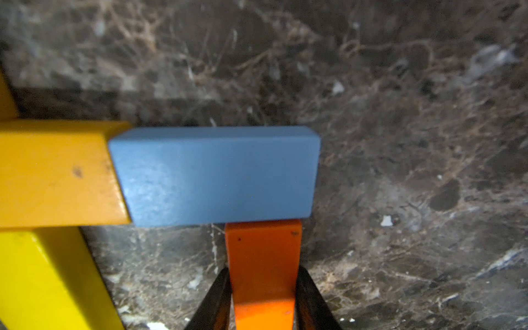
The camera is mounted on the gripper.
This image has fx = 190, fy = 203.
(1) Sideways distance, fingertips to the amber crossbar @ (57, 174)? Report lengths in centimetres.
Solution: 5.8cm left.
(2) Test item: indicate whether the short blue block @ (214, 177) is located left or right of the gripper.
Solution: Left.
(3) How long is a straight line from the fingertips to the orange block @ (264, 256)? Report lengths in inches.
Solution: Approx. 0.9in.
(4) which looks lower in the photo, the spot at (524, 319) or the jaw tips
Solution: The spot at (524, 319).
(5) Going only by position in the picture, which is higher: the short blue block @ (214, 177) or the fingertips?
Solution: The short blue block @ (214, 177).
